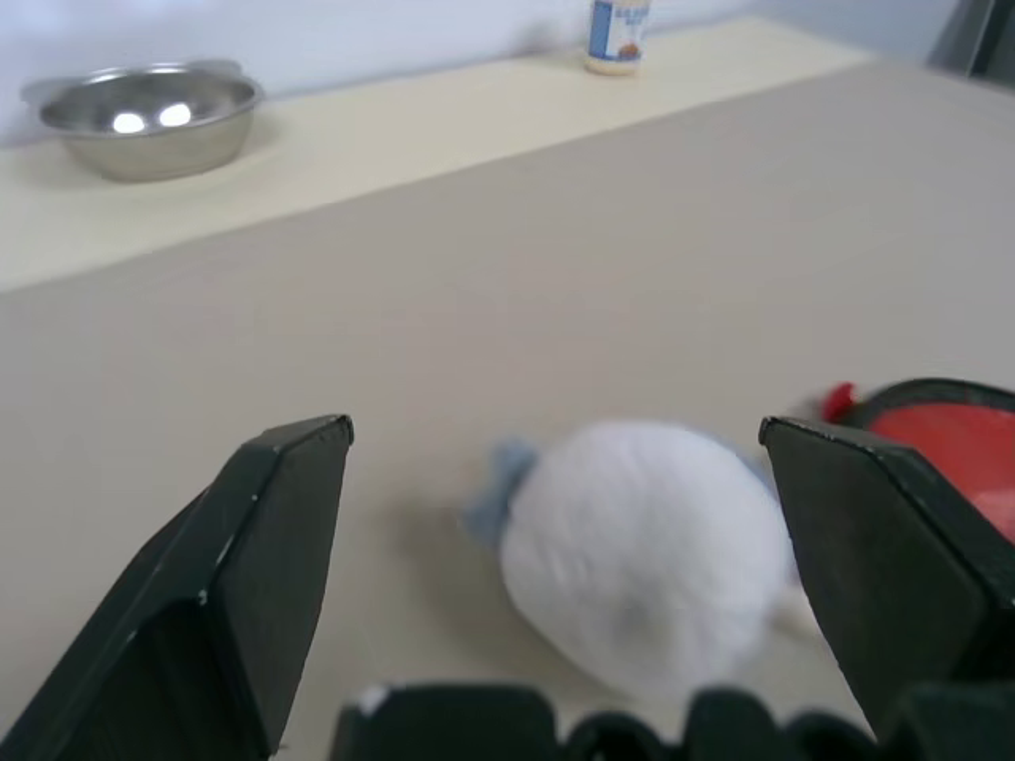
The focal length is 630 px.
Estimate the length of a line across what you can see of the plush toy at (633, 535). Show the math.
Actual span: about 6.9 cm
Endpoints: (570, 660), (688, 430)
Apparent span = sqrt((688 - 570)^2 + (660 - 430)^2) = 259 px
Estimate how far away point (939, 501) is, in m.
0.069
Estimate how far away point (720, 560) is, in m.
0.146
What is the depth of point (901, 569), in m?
0.069
